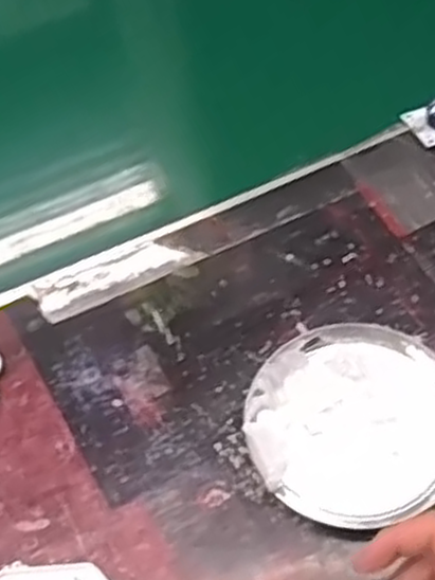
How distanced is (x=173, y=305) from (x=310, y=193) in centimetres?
13.2

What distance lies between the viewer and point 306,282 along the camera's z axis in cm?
52.7

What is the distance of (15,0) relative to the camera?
88.3 cm

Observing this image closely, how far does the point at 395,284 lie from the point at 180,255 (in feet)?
0.473

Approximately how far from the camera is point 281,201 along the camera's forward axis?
1.866 ft

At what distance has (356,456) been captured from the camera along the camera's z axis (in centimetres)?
45.2

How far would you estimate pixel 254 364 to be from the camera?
0.494 m

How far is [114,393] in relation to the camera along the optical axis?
48.6 centimetres

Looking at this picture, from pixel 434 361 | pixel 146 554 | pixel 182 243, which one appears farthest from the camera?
pixel 182 243

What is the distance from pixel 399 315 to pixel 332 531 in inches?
5.98

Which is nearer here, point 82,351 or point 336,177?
point 82,351

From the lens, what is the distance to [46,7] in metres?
0.922

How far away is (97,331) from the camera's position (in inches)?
20.18

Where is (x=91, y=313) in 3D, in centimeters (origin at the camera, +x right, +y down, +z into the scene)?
(-8.0, 1.6, 52.2)

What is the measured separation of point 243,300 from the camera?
0.524m

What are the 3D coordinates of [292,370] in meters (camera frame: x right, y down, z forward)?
(0.046, 0.050, 0.485)

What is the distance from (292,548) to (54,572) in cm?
12.7

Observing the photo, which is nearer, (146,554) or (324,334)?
(146,554)

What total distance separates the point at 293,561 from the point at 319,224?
0.234 m

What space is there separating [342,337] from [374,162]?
0.155 m

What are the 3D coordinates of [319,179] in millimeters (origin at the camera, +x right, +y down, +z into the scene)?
(74, -78, 583)

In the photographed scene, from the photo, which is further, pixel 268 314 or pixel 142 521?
pixel 268 314

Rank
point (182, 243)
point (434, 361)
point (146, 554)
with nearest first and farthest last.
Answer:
1. point (146, 554)
2. point (434, 361)
3. point (182, 243)
